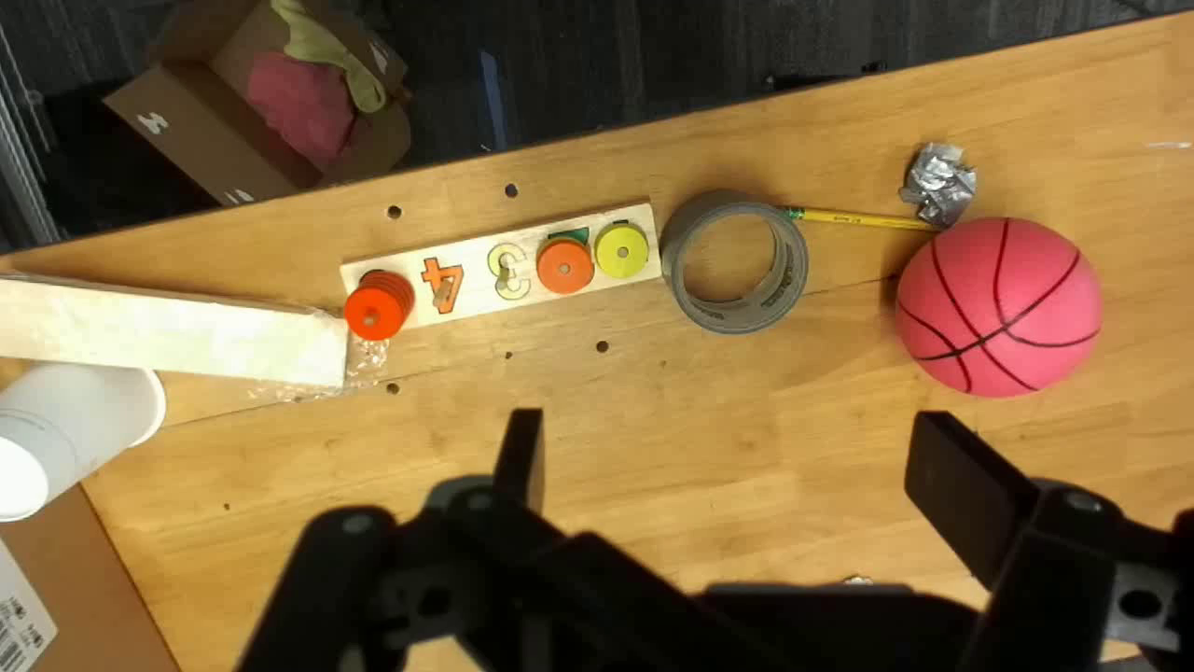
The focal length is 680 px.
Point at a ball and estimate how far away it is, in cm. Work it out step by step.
Location: (1001, 301)
Edge pixels: (999, 218), (999, 396)
Size in pixels = 396 − 218 = 178 px
Actual size ≈ 11.4 cm
Depth = focal length × actual size / size in pixels = 680 × 11.4 / 178 = 43.6 cm
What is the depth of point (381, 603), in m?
0.100
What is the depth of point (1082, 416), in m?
0.563
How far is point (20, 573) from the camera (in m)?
0.446
